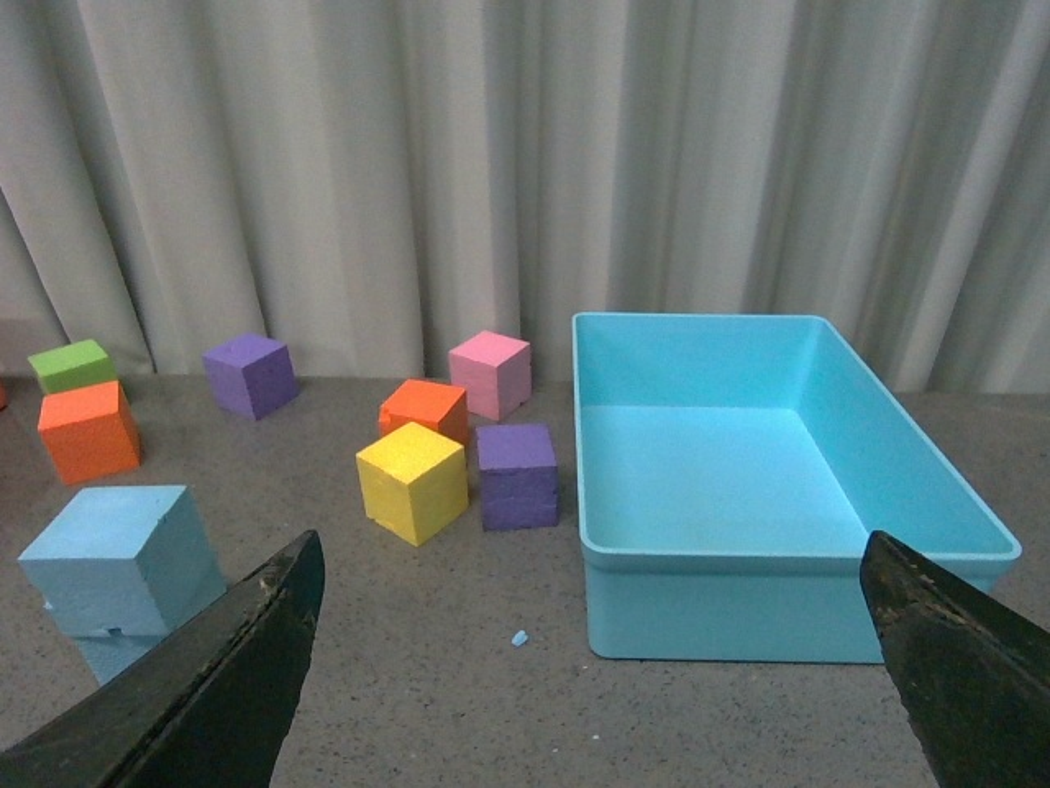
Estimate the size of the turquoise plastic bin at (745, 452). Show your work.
Actual size ~ 27.9 cm
Opposite edges: (579, 486), (972, 490)
Size in pixels = sqrt((972 - 579)**2 + (490 - 486)**2) = 393 px
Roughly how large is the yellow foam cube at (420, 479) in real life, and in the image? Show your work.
Actual size ~ 9.3 cm
Opposite edges: (367, 512), (465, 452)
Size in pixels = sqrt((465 - 367)**2 + (512 - 452)**2) = 115 px
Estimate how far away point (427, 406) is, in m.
0.56
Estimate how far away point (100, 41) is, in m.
0.55
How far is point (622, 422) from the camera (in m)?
0.64
